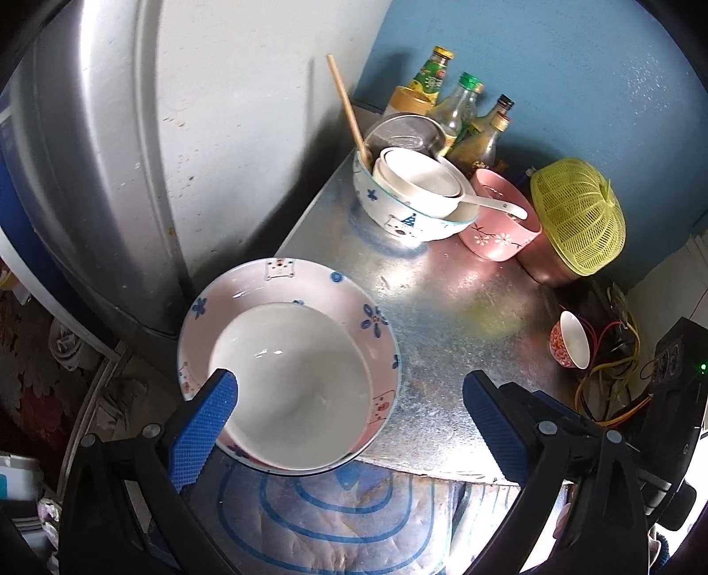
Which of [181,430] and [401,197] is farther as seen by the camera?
[401,197]

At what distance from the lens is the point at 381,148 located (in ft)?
1.175

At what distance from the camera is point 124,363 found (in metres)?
0.756

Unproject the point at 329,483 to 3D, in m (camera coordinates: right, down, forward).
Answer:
(-0.022, 0.180, 0.213)

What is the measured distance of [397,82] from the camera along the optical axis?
0.430 m

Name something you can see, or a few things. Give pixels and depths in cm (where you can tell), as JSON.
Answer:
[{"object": "grey cabinet", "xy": [133, 155]}, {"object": "tabletop", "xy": [465, 319], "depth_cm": 36.1}, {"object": "small red cup", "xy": [571, 341], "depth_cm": 39.1}, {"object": "pink bowl", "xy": [500, 239], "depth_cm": 37.9}, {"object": "wooden stick", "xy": [348, 106], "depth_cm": 26.0}, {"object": "white spoon", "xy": [491, 205], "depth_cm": 34.0}]

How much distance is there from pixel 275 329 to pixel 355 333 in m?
0.103

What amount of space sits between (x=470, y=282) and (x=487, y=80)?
0.410 metres

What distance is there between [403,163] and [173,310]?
351 millimetres

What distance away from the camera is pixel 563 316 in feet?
1.254

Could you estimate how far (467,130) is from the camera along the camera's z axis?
41.2cm

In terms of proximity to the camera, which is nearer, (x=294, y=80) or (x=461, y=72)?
(x=294, y=80)

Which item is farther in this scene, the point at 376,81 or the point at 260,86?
the point at 376,81

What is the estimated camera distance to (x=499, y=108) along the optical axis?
370 millimetres

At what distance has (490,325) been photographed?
37.3 cm

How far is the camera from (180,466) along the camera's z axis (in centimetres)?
5.5

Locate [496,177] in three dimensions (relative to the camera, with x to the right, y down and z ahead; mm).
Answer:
(268, -219, 424)

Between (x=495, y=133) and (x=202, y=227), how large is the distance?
1.551 ft
